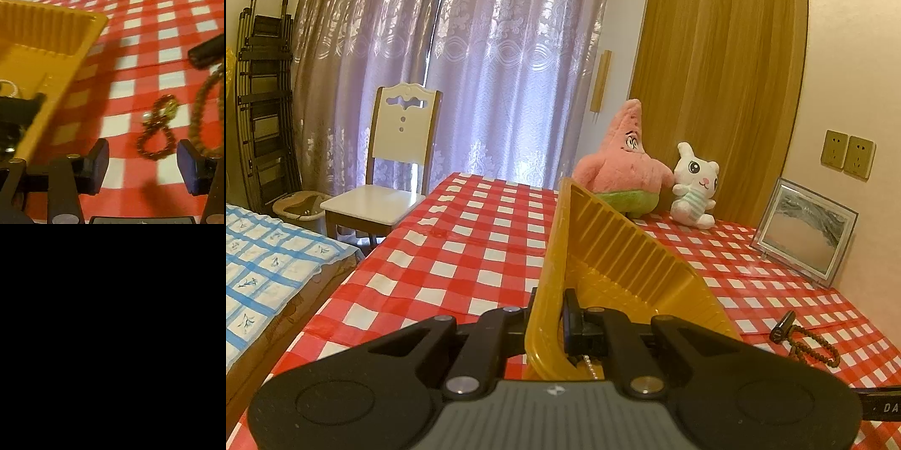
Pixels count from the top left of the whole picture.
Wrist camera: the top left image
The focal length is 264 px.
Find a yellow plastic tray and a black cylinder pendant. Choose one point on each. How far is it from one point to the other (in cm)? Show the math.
Yellow plastic tray: pixel (30, 36), depth ≈ 36.9 cm
Black cylinder pendant: pixel (216, 46), depth ≈ 27.5 cm
Gap across the image ≈ 25.1 cm
Depth gap = 36.9 − 27.5 = 9.4 cm
Total distance = √(gap across the image² + depth gap²) = √(25.1² + 9.4²) = 26.8 cm
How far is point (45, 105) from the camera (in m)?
0.213
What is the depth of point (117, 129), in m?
0.240
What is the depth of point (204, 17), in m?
0.375
